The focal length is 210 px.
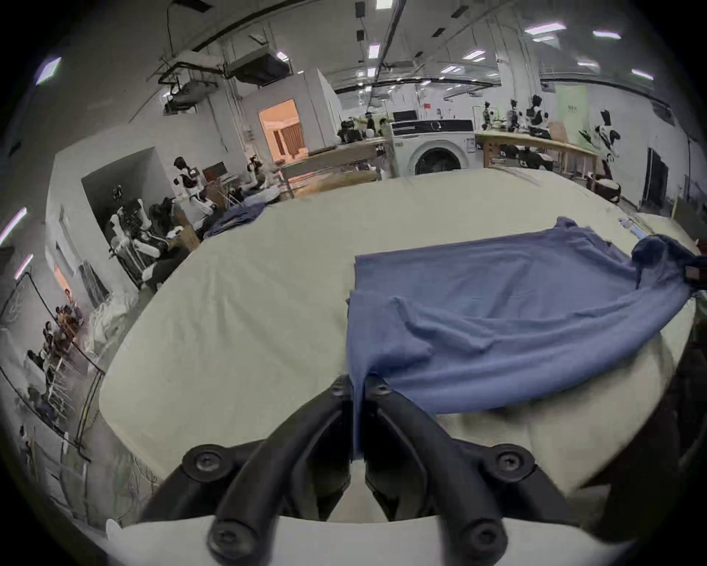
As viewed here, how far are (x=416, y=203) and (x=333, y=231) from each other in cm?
27.4

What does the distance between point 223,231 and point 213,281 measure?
1.555 feet

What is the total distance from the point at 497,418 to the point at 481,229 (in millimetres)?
400

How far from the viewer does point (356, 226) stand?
547 millimetres

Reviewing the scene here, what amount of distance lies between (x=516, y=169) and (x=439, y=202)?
29.11 inches

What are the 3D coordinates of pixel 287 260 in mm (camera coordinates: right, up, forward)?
(-160, 56, 485)

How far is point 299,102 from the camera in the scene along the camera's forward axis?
4.234 meters

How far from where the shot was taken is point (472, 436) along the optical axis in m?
0.150

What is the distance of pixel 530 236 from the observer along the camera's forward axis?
30.6 cm

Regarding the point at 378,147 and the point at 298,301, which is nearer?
the point at 298,301

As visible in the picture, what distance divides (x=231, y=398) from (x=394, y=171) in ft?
5.030

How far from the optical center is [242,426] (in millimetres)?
200

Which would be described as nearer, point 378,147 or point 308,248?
point 308,248

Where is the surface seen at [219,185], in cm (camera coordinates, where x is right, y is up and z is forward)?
(-284.9, 208.5, 353.5)

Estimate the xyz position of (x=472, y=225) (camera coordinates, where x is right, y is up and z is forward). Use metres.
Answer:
(0.283, 0.138, 0.437)

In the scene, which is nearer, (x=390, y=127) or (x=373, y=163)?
(x=390, y=127)

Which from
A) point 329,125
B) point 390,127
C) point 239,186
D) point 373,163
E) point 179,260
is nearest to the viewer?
point 390,127

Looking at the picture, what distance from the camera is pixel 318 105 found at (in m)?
4.355

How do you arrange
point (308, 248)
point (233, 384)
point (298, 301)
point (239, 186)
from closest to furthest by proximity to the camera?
point (233, 384), point (298, 301), point (308, 248), point (239, 186)

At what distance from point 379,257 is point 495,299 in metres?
0.223

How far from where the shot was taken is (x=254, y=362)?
278 mm

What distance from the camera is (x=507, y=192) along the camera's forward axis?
1.855 ft

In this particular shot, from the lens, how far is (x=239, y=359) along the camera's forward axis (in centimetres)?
28.6
